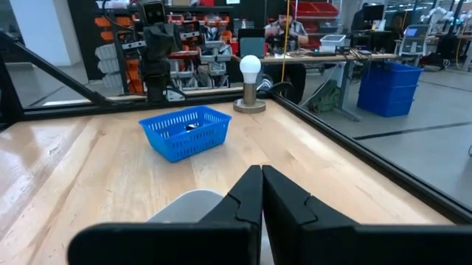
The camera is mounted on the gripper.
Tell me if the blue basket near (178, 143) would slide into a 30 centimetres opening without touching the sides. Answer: yep
